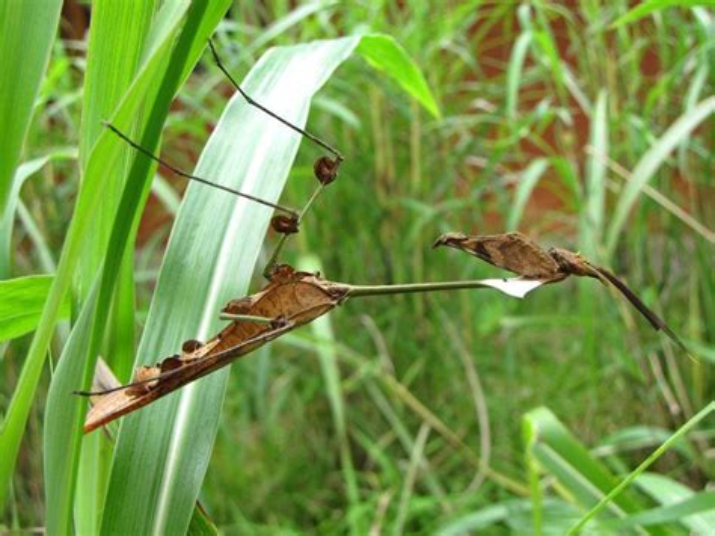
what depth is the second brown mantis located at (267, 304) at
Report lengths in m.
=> Close to 0.276 meters.
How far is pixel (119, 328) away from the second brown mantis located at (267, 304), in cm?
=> 6.7 centimeters
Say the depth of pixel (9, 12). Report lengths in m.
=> Roughly 0.295 meters.
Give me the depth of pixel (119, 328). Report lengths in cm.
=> 33.3 centimeters from the camera.
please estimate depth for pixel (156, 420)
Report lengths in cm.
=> Estimated at 30.4 centimeters.
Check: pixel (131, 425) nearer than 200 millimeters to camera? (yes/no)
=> no
